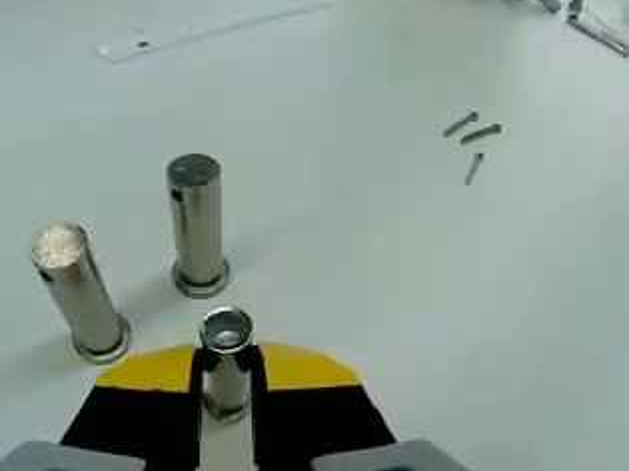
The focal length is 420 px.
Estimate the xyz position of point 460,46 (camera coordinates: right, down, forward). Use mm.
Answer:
(177, -204, 433)

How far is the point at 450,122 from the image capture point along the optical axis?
313 mm

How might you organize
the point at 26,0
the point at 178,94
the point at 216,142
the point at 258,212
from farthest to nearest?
the point at 26,0 → the point at 178,94 → the point at 216,142 → the point at 258,212

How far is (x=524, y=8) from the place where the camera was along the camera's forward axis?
649 millimetres

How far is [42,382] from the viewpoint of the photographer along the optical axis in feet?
0.456

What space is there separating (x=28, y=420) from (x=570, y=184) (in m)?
0.359

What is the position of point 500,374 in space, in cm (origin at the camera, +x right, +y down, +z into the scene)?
(8.8, 6.6, 17.8)

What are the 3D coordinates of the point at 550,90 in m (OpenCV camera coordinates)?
(0.269, -0.141, 0.398)

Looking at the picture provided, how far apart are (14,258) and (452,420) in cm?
21.6

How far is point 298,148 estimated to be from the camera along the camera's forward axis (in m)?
0.264

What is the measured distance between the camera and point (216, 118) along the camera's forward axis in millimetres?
274

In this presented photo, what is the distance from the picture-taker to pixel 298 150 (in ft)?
0.861

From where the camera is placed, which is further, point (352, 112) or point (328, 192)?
point (352, 112)

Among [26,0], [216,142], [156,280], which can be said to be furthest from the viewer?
[26,0]

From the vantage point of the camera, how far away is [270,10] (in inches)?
16.99

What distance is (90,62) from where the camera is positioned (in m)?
0.310

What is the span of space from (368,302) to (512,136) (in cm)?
21.1

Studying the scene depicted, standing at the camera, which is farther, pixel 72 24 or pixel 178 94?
pixel 72 24

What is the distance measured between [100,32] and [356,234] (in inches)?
13.33

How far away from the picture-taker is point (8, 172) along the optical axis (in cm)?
20.9

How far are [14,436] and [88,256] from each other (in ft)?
0.281

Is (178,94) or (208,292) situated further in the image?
(178,94)

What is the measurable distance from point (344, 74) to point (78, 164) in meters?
0.229
